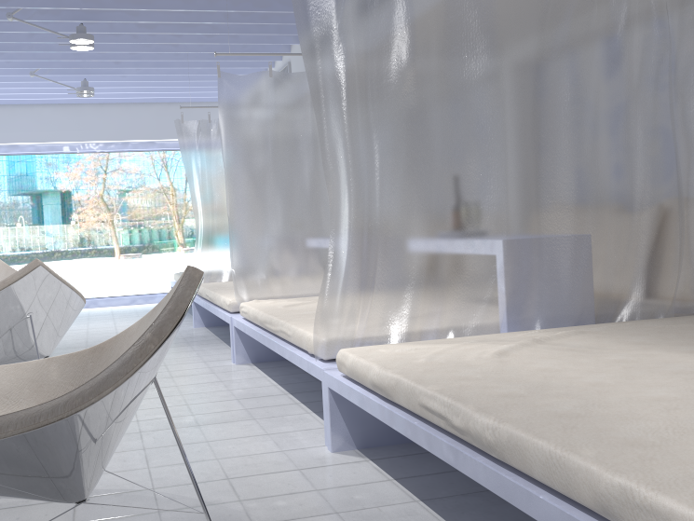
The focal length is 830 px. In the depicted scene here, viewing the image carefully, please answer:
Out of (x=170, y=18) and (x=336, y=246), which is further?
(x=170, y=18)

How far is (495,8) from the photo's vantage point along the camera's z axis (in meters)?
3.27

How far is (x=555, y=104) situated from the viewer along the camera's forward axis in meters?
3.43

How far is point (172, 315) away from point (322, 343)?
121 cm

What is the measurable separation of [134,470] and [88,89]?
218 inches

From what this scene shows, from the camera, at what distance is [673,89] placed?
3.64 meters

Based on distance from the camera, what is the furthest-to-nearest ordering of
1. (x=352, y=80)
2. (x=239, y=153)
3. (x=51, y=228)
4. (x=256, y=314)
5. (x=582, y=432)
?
(x=51, y=228) > (x=239, y=153) > (x=256, y=314) > (x=352, y=80) > (x=582, y=432)

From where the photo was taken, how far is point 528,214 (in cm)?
342

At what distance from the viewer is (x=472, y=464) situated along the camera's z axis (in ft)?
6.29

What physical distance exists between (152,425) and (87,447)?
6.06 feet

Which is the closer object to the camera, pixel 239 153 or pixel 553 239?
pixel 553 239

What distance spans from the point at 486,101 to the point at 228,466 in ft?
5.62

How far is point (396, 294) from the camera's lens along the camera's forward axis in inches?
127

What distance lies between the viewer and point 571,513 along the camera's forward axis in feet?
5.02

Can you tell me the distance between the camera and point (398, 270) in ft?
10.6

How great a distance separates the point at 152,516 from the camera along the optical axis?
8.16ft

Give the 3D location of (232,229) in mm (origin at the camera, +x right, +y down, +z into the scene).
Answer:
(-732, -196, 5247)

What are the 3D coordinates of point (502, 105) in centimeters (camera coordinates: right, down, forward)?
(62, -61, 328)

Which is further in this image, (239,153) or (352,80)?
(239,153)

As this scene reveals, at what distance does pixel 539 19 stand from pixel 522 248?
950 millimetres

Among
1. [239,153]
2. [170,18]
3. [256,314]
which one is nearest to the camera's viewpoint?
[256,314]

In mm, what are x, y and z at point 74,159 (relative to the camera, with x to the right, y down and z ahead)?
(-3797, -1404, 11371)

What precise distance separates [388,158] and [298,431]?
3.88 feet
